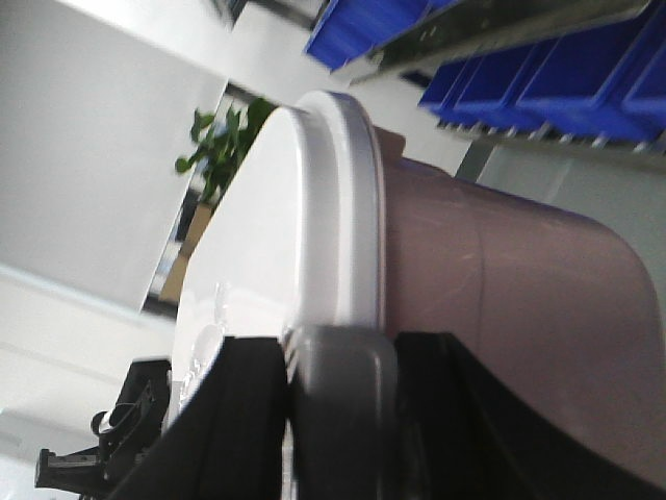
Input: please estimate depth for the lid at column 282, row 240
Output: approx. 14.8 cm
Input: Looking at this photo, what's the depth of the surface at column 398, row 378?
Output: approx. 10.0 cm
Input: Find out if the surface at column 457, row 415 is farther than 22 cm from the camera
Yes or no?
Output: no
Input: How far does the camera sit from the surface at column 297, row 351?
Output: approx. 10.9 cm
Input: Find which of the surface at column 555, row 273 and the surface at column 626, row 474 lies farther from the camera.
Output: the surface at column 555, row 273
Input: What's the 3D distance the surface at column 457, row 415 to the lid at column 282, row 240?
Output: approx. 7.6 cm
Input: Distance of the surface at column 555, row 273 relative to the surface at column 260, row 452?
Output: approx. 12.1 cm
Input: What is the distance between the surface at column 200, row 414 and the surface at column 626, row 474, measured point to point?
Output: approx. 6.3 cm
